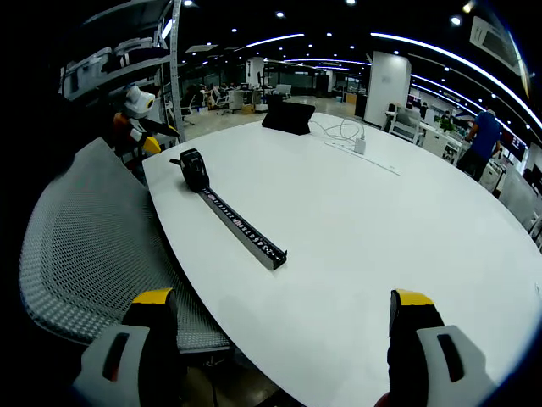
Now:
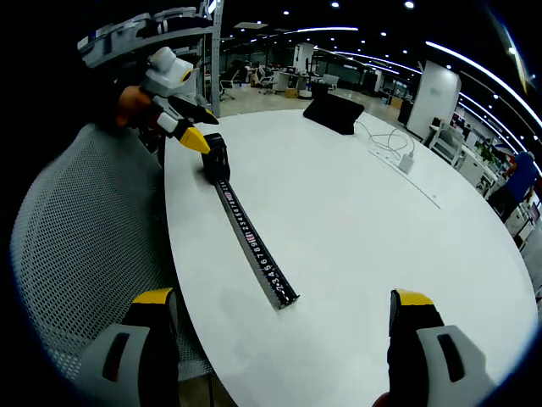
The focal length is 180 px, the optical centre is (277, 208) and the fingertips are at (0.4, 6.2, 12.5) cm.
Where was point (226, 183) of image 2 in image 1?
[207, 188]
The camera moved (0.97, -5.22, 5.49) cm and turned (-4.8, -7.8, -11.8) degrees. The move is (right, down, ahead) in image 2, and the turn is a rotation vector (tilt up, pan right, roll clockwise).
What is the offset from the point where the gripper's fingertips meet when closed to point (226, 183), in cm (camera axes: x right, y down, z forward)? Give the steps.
Match in image 1: (207, 188)
Lens distortion: too large to triangulate
Depth ~ 32.5 cm
Right of the camera ~ -9.6 cm
Down from the camera ~ -4.6 cm
Offset = (right, down, depth) - fingertips = (-9.6, -4.6, 32.5) - (0.4, 6.2, 12.5) = (-10.0, -10.8, 20.0) cm
Would closing now pinch that exact spot? no
